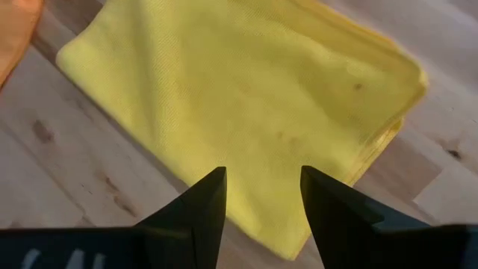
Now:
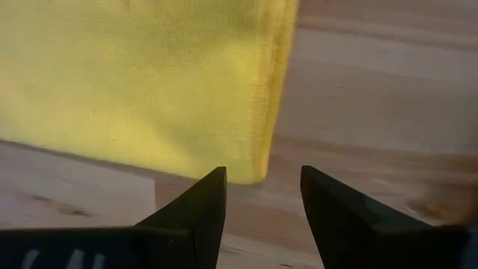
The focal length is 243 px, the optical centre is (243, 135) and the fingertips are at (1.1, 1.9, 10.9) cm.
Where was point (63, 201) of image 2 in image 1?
[126, 194]
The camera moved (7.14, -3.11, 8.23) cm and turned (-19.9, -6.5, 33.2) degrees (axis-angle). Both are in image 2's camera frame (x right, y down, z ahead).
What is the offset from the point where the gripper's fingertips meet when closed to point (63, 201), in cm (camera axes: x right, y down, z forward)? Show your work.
Same point in image 1: (126, 194)
Lens distortion: small
Without the rotation = (126, 194) rotated by (19.9, 6.5, -33.2) degrees = (186, 154)
Parallax in x = 186 - 63 = 123 px
Pixels from centre = 186 - 243 = -57 px
Depth = (focal length * move right - pixels from centre * move ahead) / parallax = (243 * 7.14 - (-57) * 8.23) / 123 = (1735.02 - (-469.11)) / 123 = 2204.13 / 123 = 17.9 cm
Right of the camera: about -13.4 cm
Down from the camera: about 4.9 cm
Offset = (right, down, depth) - fingertips = (-13.4, 4.9, 17.9) - (1.1, 1.9, 10.9) = (-14.5, 3.0, 7.0) cm
Between the fingers? no
